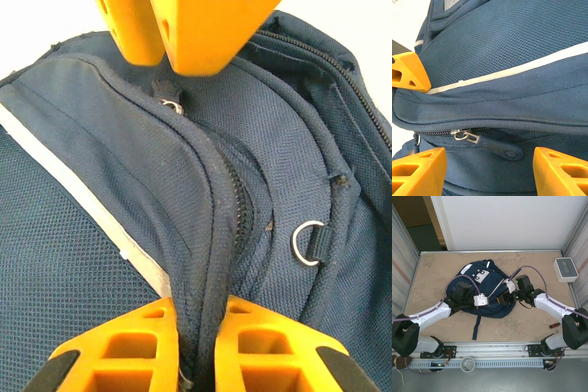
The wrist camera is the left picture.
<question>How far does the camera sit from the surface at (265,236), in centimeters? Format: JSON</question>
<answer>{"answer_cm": 10}</answer>
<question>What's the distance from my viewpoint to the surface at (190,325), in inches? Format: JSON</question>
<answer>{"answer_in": 3}</answer>
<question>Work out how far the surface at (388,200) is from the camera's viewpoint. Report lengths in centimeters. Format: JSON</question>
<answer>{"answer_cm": 12}</answer>
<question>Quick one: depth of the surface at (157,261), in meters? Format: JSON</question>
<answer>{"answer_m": 0.10}</answer>
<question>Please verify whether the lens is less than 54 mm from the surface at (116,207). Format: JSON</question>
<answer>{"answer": false}</answer>
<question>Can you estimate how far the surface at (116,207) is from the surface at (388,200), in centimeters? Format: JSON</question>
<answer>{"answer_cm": 10}</answer>
